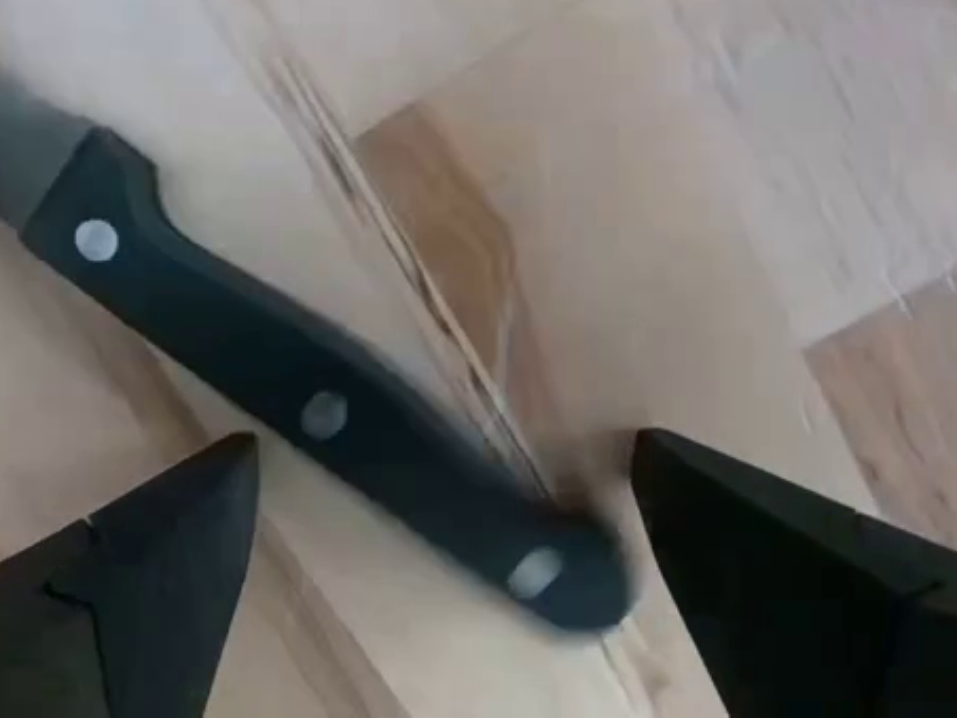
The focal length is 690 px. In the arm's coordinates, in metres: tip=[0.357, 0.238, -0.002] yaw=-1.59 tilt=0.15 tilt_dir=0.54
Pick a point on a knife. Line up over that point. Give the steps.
Knife: at (318, 414)
Going straight down, the gripper lands at: (462, 453)
Offset right in the image ≈ -0.021 m
Offset up in the image ≈ 0.009 m
Image right, in the arm's axes = (cos(yaw), sin(yaw)) = (cos(-1.59), sin(-1.59)) = (-0.019, -1.000)
Image up, in the arm's axes = (-sin(yaw), cos(yaw)) = (1.000, -0.019)
Move = offset right · image right + offset up · image up = -0.021 · (-0.019, -1.000) + 0.009 · (1.000, -0.019) = (0.009, 0.021) m
Target = tip + move = (0.357, 0.238) + (0.009, 0.021) = (0.366, 0.259) m
Distance to move = √(0.009² + 0.021²) = 0.023 m
Already lined up (within 0.02 m)? 0.023 ≥ 0.02, so no
